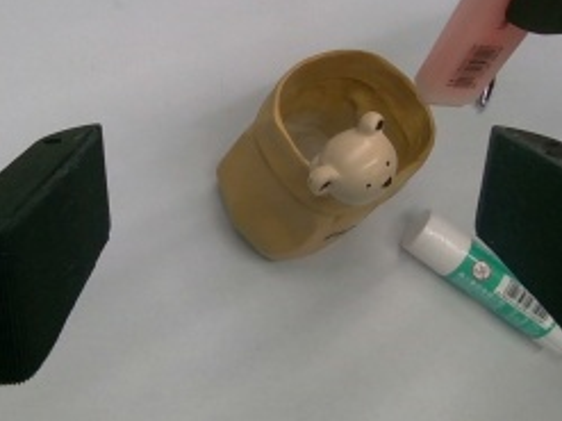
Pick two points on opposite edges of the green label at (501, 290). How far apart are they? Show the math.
Actual size ≈ 5.4 cm
Endpoints: (465, 261), (549, 328)
Size in the image = sqrt((549 - 465)^2 + (328 - 261)^2) = 107 px
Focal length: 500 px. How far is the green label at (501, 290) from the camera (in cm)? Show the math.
Distance from the camera = focal length * actual size / size in the image = 500 * 5.4 / 107 = 25.2 cm
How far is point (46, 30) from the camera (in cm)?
27.8
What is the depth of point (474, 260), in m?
0.25
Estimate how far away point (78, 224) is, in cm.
8.5
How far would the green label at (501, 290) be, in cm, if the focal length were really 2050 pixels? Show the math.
Distance from the camera = focal length * actual size / size in the image = 2050 * 5.4 / 107 = 103.5 cm
